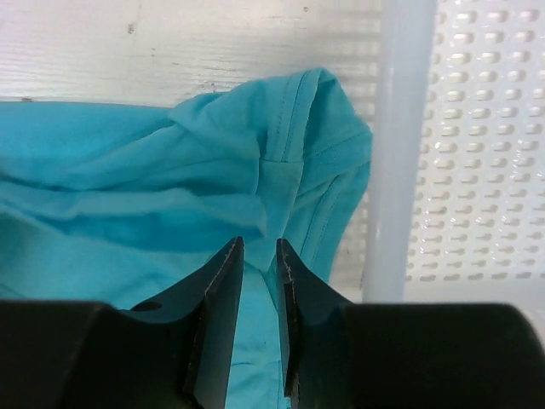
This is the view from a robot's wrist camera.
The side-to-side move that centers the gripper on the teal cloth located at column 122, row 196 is 8 centimetres to the left.
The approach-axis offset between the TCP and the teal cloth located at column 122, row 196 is 4 centimetres.
